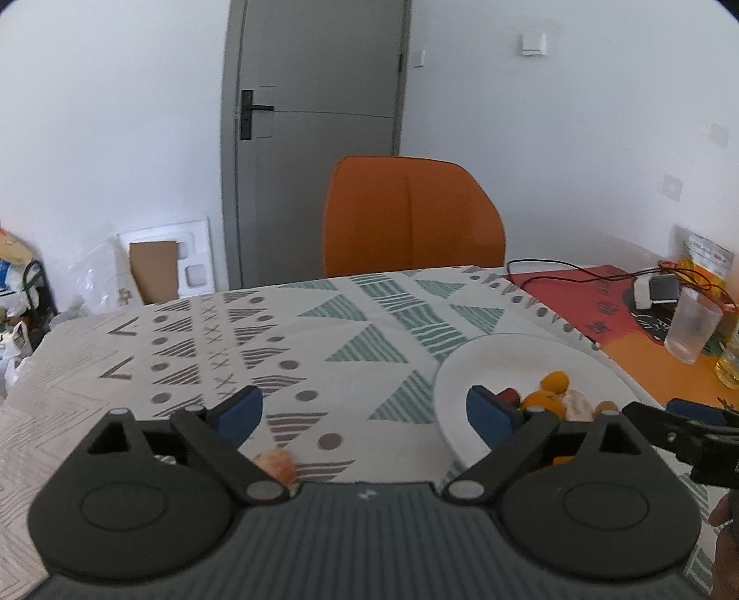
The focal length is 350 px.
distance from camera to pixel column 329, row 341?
35.3 cm
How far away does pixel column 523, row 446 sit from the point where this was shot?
7.4 cm
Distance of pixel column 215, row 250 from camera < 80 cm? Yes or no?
No
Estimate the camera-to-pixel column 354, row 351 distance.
34.0 cm
